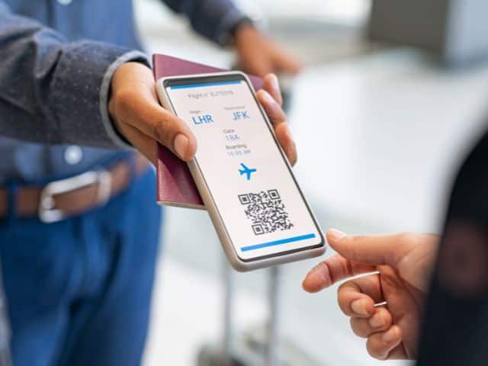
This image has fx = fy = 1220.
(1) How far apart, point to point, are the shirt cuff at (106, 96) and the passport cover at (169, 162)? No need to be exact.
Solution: 12 centimeters
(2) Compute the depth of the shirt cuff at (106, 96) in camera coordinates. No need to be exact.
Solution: The camera is 97 centimeters from the shirt cuff at (106, 96).
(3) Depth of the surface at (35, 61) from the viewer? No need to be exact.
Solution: The surface at (35, 61) sits about 100 centimeters away.
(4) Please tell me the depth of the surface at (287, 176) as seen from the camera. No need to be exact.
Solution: Maybe 90 centimeters.
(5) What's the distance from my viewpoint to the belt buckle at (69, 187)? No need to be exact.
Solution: About 125 centimeters.
